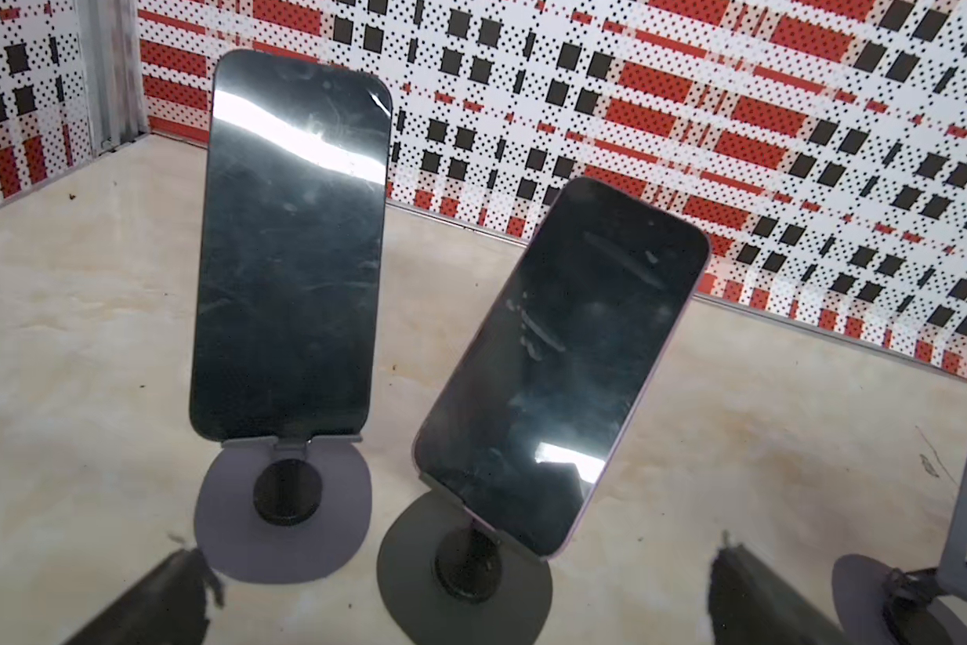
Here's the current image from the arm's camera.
(1) If the image's left-right axis were reversed, which side of the smaller phone at column 523, row 426 would the larger phone at column 298, row 145 be on: right or left?
A) right
B) left
Solution: A) right
(2) I want a half-size crop that excludes the larger phone at column 298, row 145. Which half do I discard, left or right?
A) left
B) right
Solution: A) left
